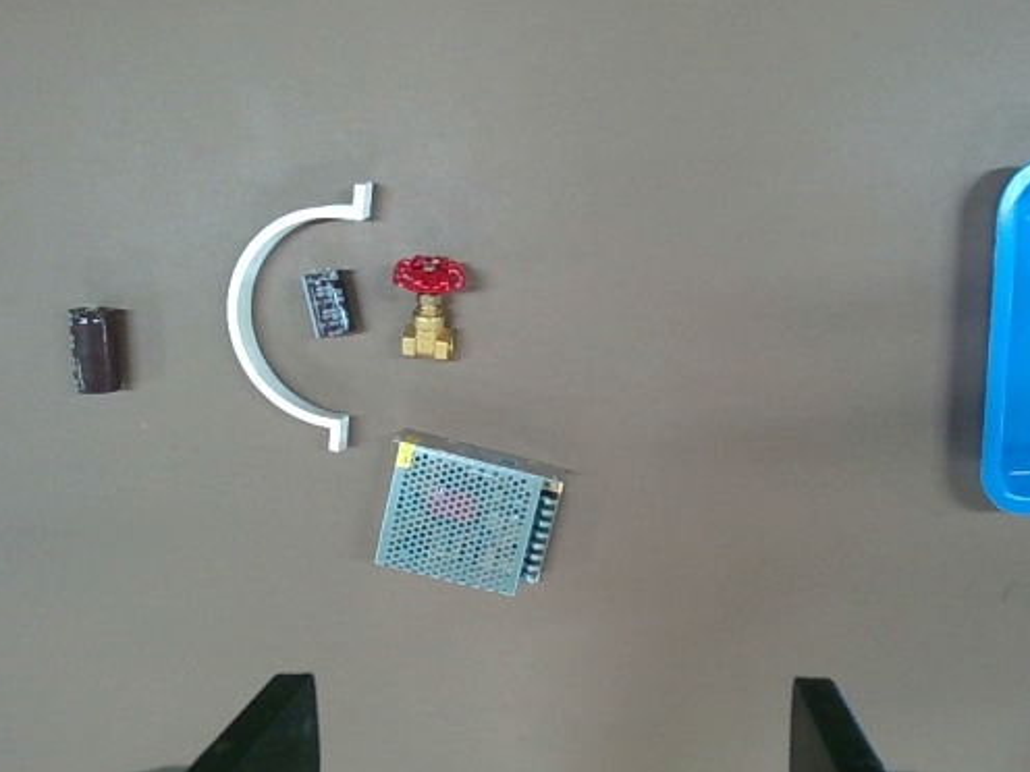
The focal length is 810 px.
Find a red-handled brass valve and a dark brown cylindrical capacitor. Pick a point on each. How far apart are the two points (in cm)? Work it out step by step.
Red-handled brass valve: pixel (424, 274), depth ≈ 56.4 cm
Dark brown cylindrical capacitor: pixel (96, 372), depth ≈ 59.1 cm
Gap across the image ≈ 25.9 cm
Depth gap = 59.1 - 56.4 = 2.7 cm
Straight-line distance = sqrt(gap across the image^2 + depth gap^2) = sqrt(25.9^2 + 2.7^2) = 26.0 cm
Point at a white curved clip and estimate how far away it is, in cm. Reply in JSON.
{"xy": [258, 372], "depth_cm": 59.4}
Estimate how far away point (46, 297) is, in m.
0.600
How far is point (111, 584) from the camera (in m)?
0.648
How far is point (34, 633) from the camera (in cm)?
65.6
